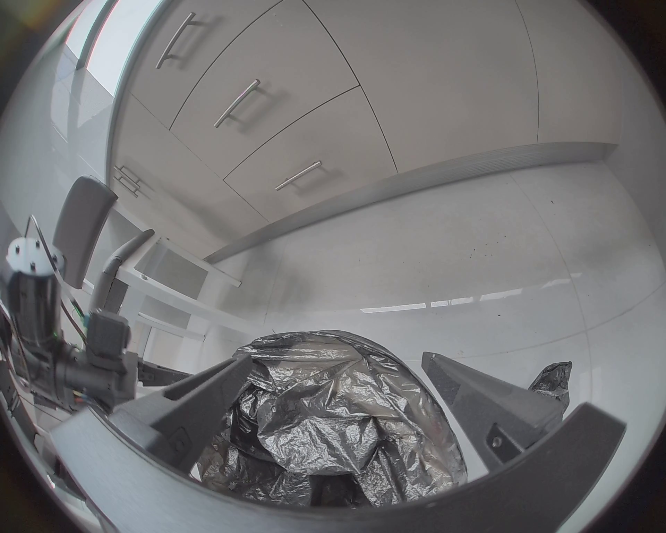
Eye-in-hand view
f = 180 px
what's the real distance pixel x=426, y=209 to pixel x=285, y=242
No need to be exact. Answer in a sentence.

In the real scene, pixel x=426, y=209 and pixel x=285, y=242 are separated by 0.53 metres, point to point.

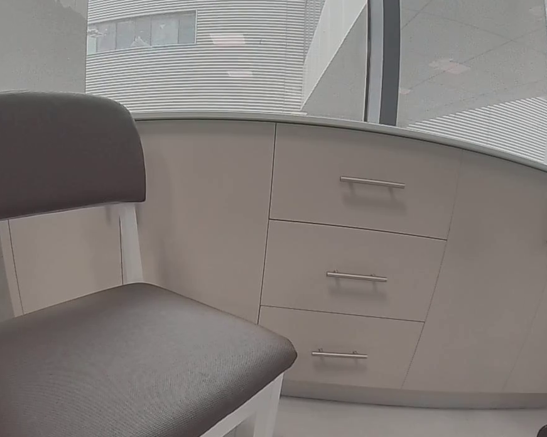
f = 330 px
what's the real distance pixel x=98, y=14 to pixel x=7, y=25
No need to be exact. Answer in a sentence.

In the real scene, pixel x=98, y=14 and pixel x=7, y=25 are separated by 0.55 metres, point to point.

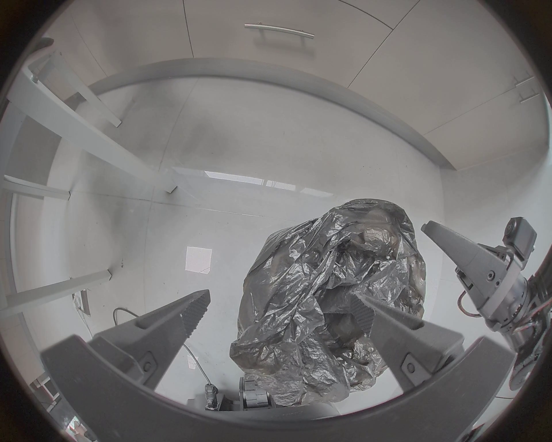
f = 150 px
what's the real distance pixel x=260, y=200 to pixel x=188, y=160
No need to be exact. Answer in a sentence.

In the real scene, pixel x=260, y=200 and pixel x=188, y=160 are separated by 0.22 metres, point to point.

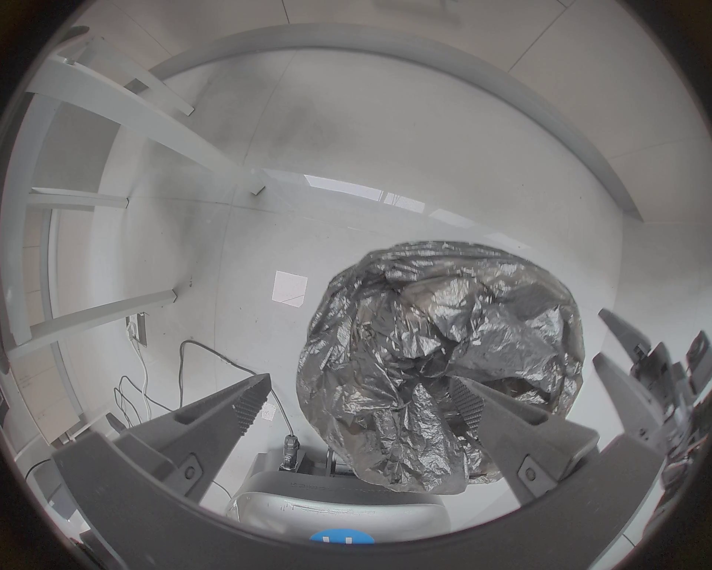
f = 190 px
what's the real distance pixel x=236, y=376 to pixel x=335, y=117
No need to be exact. Answer in a sentence.

In the real scene, pixel x=236, y=376 and pixel x=335, y=117 are separated by 0.60 metres, point to point.

